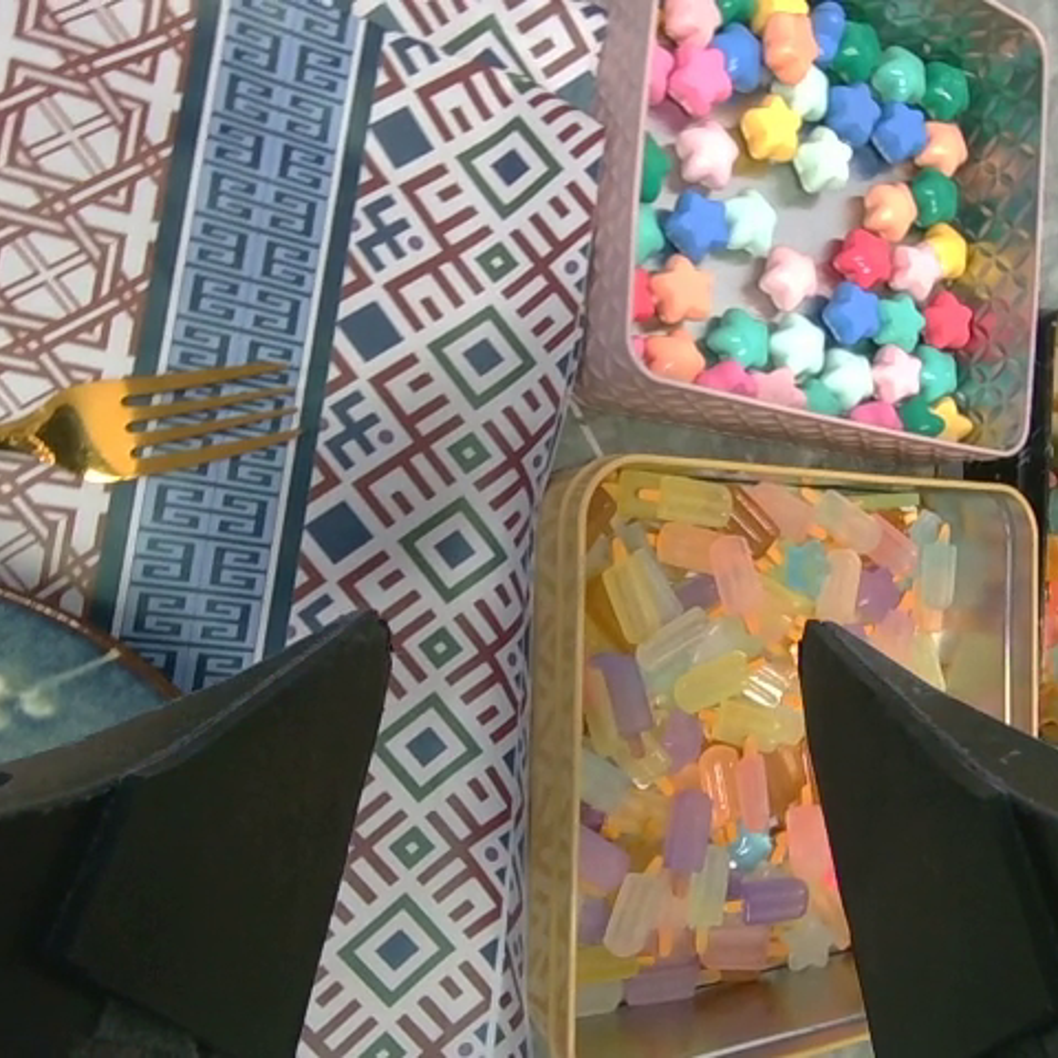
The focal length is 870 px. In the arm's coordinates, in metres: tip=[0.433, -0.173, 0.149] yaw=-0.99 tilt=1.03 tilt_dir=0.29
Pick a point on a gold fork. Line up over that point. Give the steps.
Gold fork: pixel (89, 430)
Going straight down, the gripper lands at: (425, 620)
Gap right in the picture ≈ -0.092 m
Gap up in the picture ≈ 0.049 m
Picture right, in the arm's axes = (cos(yaw), sin(yaw)) = (cos(-0.99), sin(-0.99)) = (0.549, -0.836)
Picture up, in the arm's axes = (-sin(yaw), cos(yaw)) = (0.836, 0.549)
Move = gap right · picture right + gap up · picture up = -0.092 · (0.549, -0.836) + 0.049 · (0.836, 0.549) = (-0.010, 0.104) m
New position = tip + move = (0.433, -0.173) + (-0.010, 0.104) = (0.423, -0.069) m
Length of the move = √((-0.010)² + 0.104²) = 0.104 m
Lined up already (within 0.02 m)? 0.104 ≥ 0.02, so no
